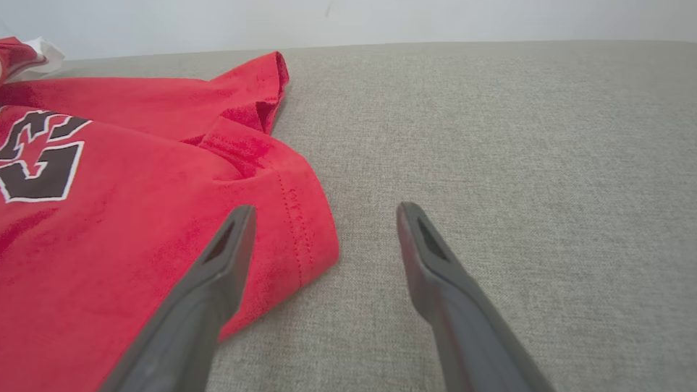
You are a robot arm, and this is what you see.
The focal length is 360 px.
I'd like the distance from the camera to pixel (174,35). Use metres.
0.566
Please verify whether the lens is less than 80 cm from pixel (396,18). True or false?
true
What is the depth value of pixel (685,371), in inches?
4.6
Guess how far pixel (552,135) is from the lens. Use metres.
0.216
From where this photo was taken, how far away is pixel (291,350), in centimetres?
13.3
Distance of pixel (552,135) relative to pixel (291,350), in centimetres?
19.4
